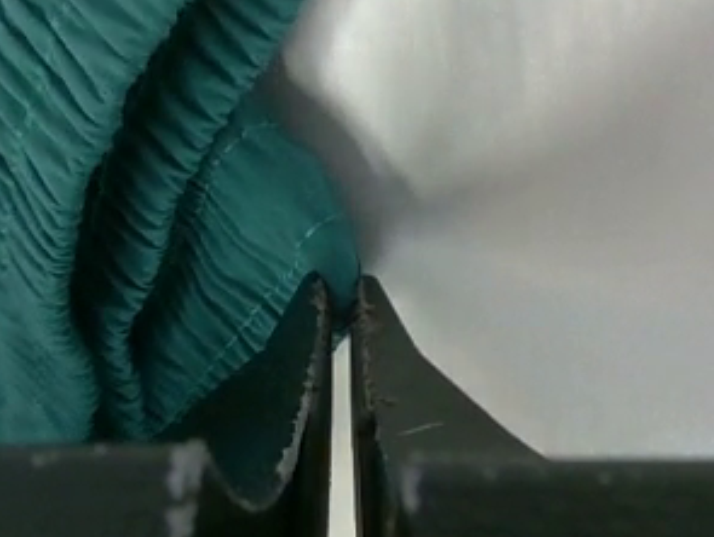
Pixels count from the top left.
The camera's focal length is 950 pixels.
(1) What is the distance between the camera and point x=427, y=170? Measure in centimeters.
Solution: About 14.3 centimeters.
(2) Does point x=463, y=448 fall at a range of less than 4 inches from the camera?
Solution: Yes.
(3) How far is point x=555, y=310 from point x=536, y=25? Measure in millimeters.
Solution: About 44 millimeters.
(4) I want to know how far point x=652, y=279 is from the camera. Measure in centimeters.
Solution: About 12.8 centimeters.
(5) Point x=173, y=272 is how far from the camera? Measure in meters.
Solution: About 0.174 meters.
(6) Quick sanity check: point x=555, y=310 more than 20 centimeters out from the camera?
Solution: No.
